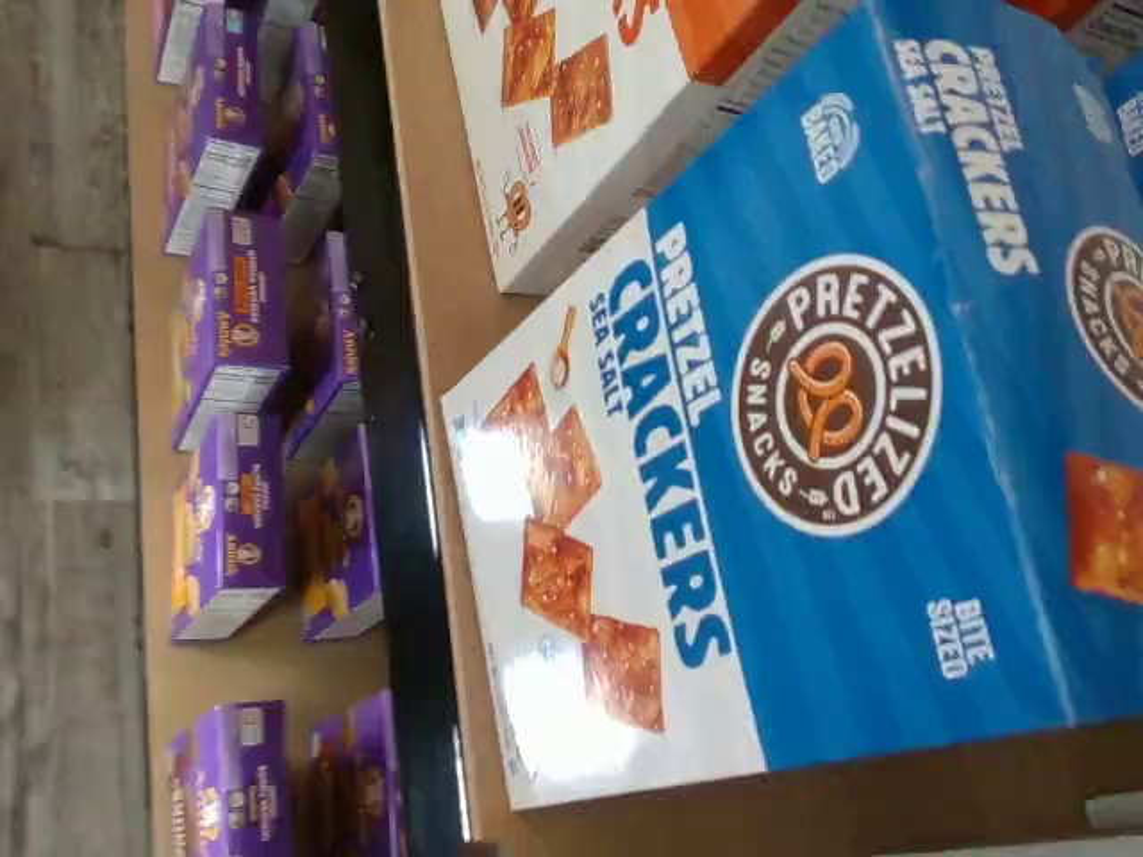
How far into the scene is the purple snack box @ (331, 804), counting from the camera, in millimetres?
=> 881 mm.
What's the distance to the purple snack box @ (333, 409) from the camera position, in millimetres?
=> 929 mm.
